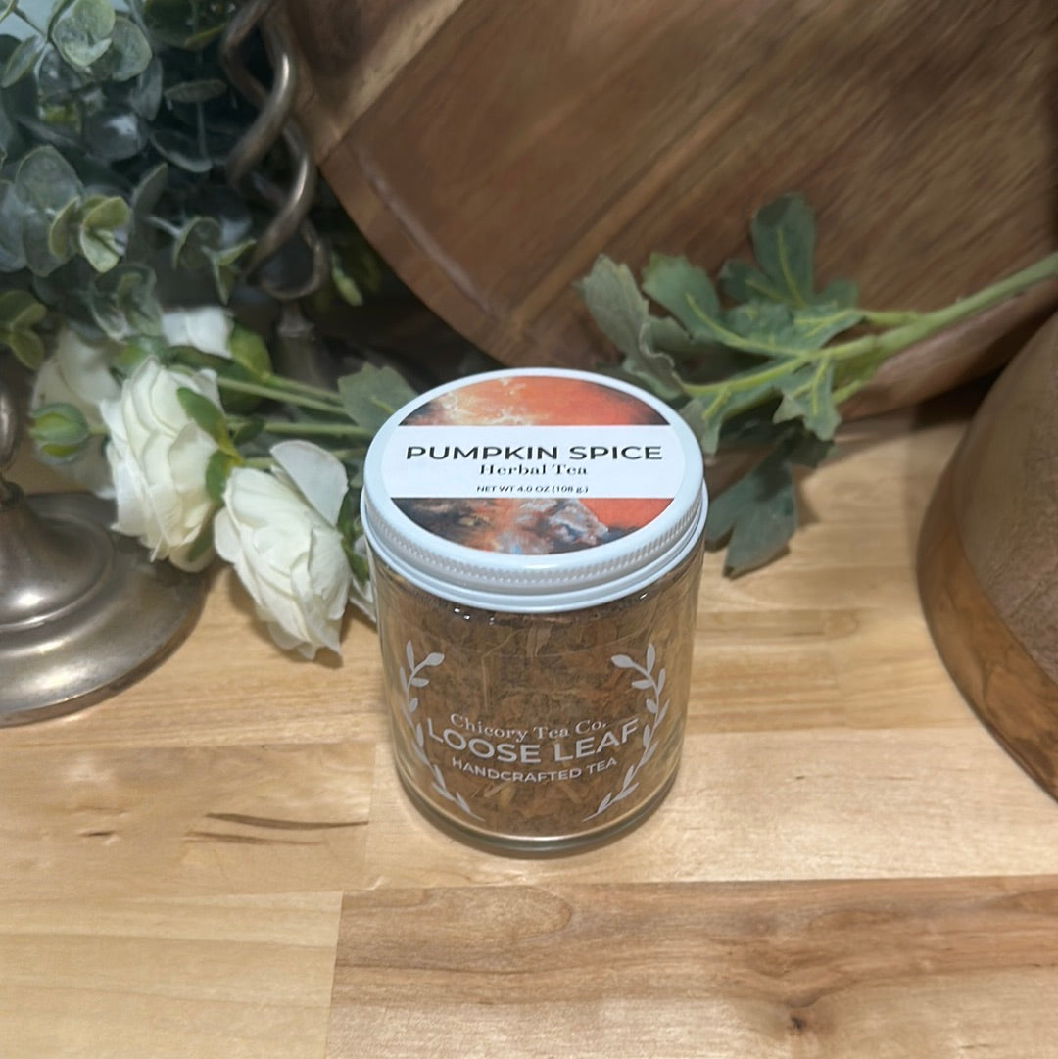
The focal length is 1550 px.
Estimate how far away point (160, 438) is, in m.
0.40
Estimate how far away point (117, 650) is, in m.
0.42
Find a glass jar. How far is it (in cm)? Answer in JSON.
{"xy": [535, 601], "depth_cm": 32.7}
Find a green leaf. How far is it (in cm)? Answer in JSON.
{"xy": [629, 326], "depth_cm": 41.2}
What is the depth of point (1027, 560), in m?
0.38
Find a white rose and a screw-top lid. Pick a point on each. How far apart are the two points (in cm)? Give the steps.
White rose: at (161, 460), depth ≈ 39.6 cm
Screw-top lid: at (533, 489), depth ≈ 34.2 cm
Offset in the image plane ≈ 9.5 cm
Depth offset = 39.6 − 34.2 = 5.4 cm
Straight-line distance = √(offset in the image plane² + depth offset²) = √(9.5² + 5.4²) = 10.9 cm
